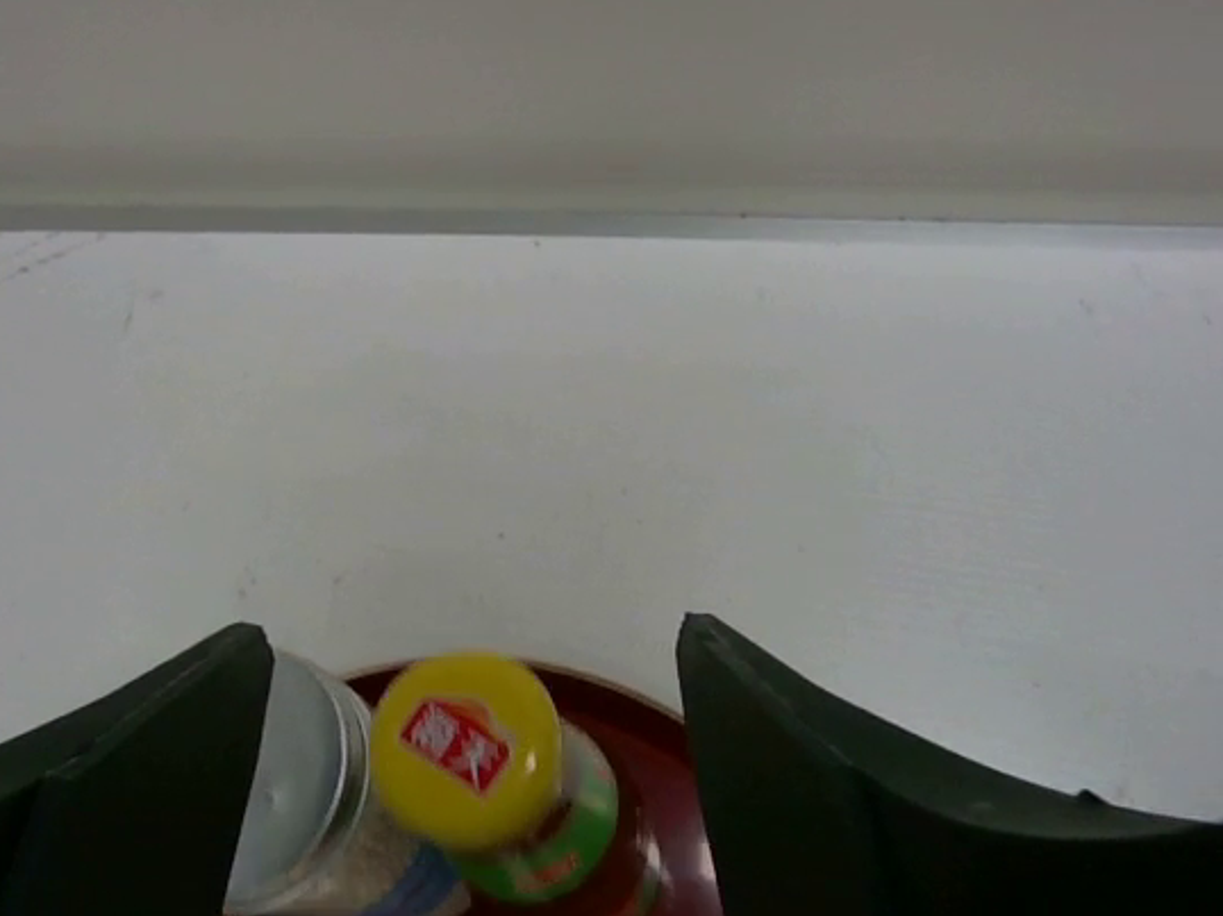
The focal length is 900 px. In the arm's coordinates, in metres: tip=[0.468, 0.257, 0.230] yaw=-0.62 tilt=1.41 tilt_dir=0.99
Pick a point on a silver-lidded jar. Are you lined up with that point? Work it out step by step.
Silver-lidded jar: at (314, 794)
Going straight down, the gripper lands at: (484, 661)
Offset right in the picture ~ -0.047 m
Offset up in the picture ~ -0.011 m
Picture right, in the arm's axes = (cos(yaw), sin(yaw)) = (cos(-0.62), sin(-0.62)) = (0.814, -0.581)
Picture up, in the arm's axes = (-sin(yaw), cos(yaw)) = (0.581, 0.814)
Move = offset right * picture right + offset up * picture up = -0.047 * (0.814, -0.581) + (-0.011) * (0.581, 0.814) = (-0.045, 0.018) m
Goal = tip + move = (0.468, 0.257) + (-0.045, 0.018) = (0.423, 0.275) m
Distance to move = sqrt((-0.045)**2 + 0.018**2) = 0.048 m
Lined up (within 0.02 m)? 0.048 >= 0.02, so no
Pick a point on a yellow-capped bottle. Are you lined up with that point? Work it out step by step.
Yellow-capped bottle: at (464, 748)
Going straight down, the gripper lands at: (484, 661)
Offset right in the picture ~ -0.003 m
Offset up in the picture ~ -0.016 m
Picture right, in the arm's axes = (cos(yaw), sin(yaw)) = (cos(-0.62), sin(-0.62)) = (0.814, -0.581)
Picture up, in the arm's axes = (-sin(yaw), cos(yaw)) = (0.581, 0.814)
Move = offset right * picture right + offset up * picture up = -0.003 * (0.814, -0.581) + (-0.016) * (0.581, 0.814) = (-0.012, -0.011) m
Goal = tip + move = (0.468, 0.257) + (-0.012, -0.011) = (0.456, 0.246) m
Distance to move = sqrt((-0.012)**2 + (-0.011)**2) = 0.016 m
Lined up (within 0.02 m)? 0.016 < 0.02, so yes
